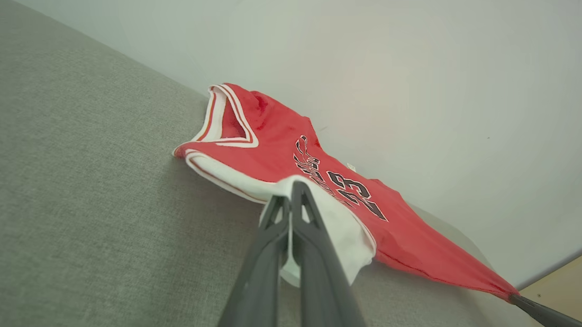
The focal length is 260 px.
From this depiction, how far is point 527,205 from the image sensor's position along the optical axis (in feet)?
2.537

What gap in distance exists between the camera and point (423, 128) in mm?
622

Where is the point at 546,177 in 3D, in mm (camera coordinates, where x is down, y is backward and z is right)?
(38, -724, 743)

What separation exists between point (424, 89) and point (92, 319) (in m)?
0.650

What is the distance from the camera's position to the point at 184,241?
174 millimetres

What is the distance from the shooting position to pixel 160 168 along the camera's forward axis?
21.1 cm

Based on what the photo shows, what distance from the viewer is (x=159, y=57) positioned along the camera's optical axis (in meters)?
0.502

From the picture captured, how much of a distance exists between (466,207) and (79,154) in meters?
0.904

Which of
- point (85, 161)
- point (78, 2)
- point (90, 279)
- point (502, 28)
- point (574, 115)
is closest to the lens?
point (90, 279)

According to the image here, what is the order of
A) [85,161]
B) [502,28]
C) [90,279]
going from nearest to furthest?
[90,279]
[85,161]
[502,28]

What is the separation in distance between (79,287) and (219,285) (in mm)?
77

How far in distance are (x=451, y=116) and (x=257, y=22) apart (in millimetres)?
479

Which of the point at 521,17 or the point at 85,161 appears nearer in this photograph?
the point at 85,161

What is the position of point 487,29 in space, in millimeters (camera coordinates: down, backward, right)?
(-270, -523, 395)

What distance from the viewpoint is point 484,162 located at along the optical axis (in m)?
0.685

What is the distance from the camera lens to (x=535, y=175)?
2.353 ft

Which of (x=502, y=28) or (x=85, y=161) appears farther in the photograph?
(x=502, y=28)

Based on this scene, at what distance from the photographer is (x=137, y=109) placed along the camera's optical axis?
0.843 feet

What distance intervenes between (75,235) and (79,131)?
0.311 feet

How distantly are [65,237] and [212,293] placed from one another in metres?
0.090

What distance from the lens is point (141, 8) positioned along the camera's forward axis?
1.508 ft

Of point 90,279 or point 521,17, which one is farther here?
point 521,17

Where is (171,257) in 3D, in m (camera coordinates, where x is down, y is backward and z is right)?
(0.061, -0.161, -0.078)
